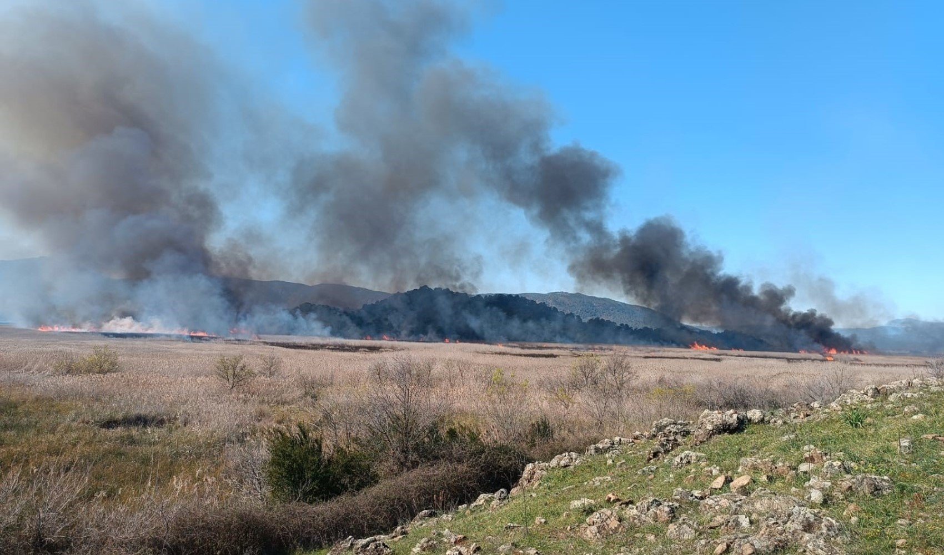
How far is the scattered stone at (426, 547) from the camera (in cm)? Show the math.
Edges: (411, 550), (438, 544)
Physical size ≈ 35.1 cm
Size in pixels = √((438 − 411)² + (550 − 544)²) = 28 px
Focal length ≈ 510 px
Depth = focal length × physical size / size in pixels = 510 × 35.1 / 28 = 639.3 cm
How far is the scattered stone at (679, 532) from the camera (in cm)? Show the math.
Edges: (666, 531), (697, 531)
Physical size ≈ 29.1 cm
Size in pixels = 697 − 666 = 31 px
Depth = focal length × physical size / size in pixels = 510 × 29.1 / 31 = 478.7 cm
